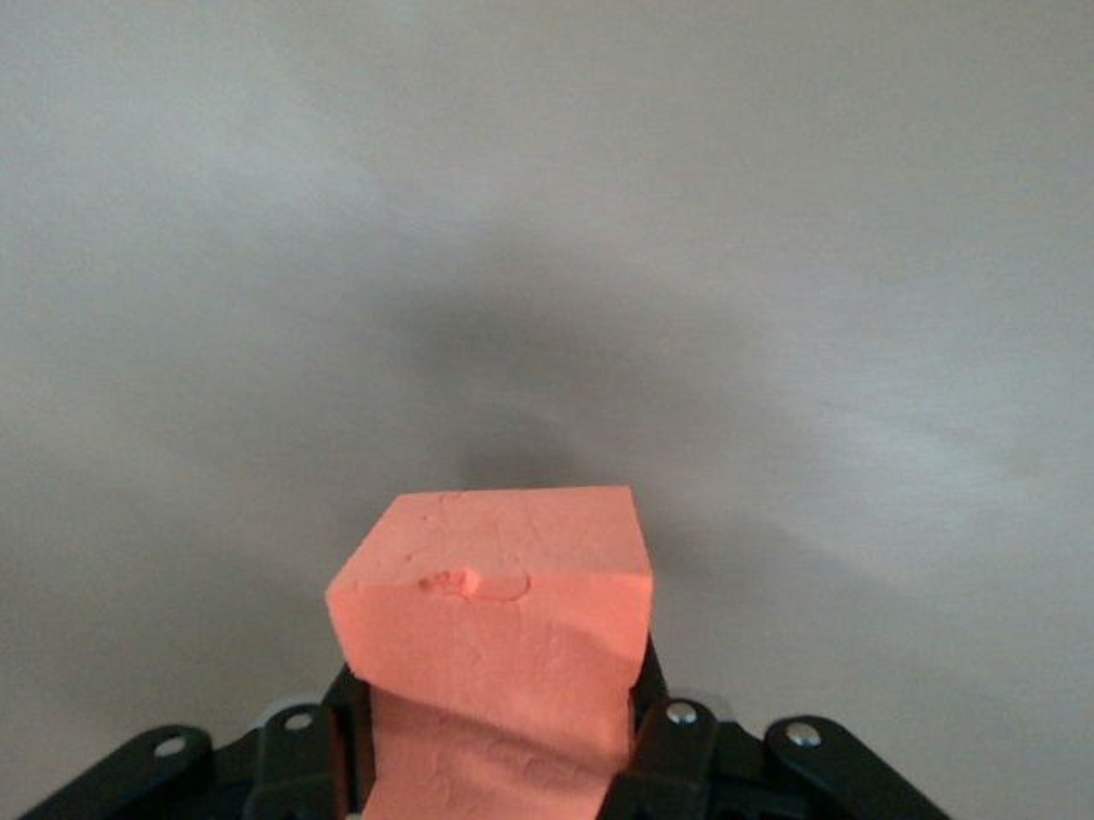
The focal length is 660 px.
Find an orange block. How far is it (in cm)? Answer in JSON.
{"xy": [491, 607], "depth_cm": 11.9}
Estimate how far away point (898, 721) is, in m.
0.240
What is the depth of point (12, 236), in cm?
31.8
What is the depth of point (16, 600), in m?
0.333
